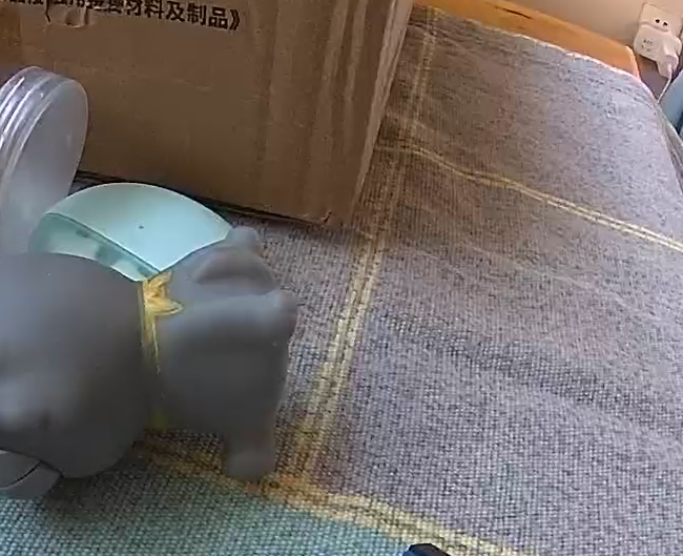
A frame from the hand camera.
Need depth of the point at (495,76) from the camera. 35.6 centimetres.
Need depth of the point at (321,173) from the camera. 21.2 centimetres.
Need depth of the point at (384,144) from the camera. 28.3 centimetres.
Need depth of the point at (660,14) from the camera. 134.0 centimetres.
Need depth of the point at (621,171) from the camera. 31.3 centimetres.
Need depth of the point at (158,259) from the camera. 17.9 centimetres.
